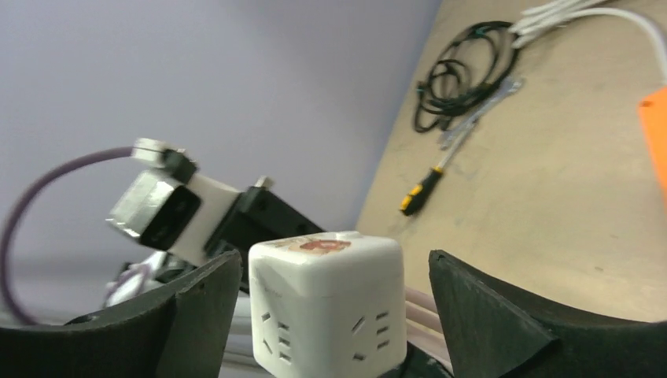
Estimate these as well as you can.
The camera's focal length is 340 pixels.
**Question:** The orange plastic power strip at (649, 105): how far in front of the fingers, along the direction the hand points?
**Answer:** 167 mm

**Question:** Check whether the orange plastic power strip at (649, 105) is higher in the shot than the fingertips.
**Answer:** Yes

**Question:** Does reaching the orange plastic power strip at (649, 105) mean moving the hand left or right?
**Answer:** Right

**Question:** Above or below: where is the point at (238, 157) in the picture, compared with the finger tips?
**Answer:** Above

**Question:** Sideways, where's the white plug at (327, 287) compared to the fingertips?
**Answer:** Left by 2 mm

